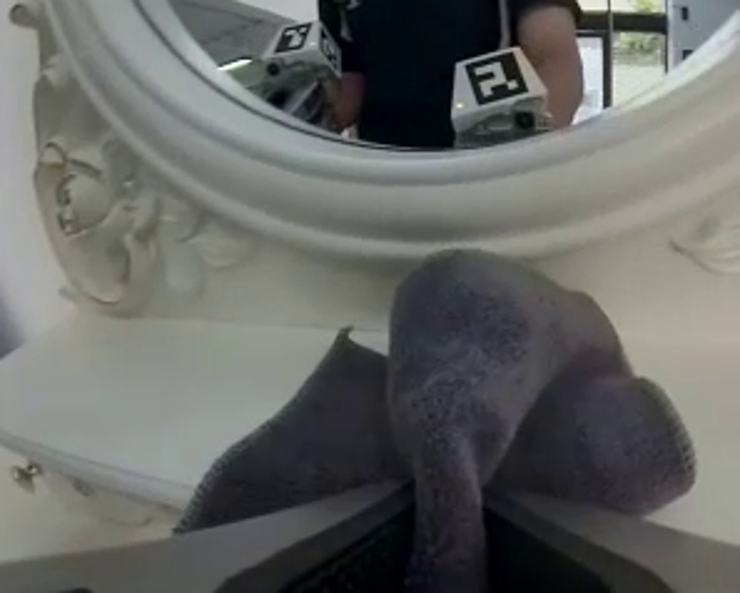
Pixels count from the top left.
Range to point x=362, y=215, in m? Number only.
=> 0.164
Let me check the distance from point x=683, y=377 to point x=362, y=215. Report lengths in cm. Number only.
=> 16.9
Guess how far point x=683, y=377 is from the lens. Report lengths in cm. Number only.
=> 13.8
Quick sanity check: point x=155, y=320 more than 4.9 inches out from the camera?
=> Yes
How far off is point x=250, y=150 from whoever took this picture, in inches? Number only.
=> 6.9
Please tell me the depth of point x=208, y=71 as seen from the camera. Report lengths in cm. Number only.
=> 20.3
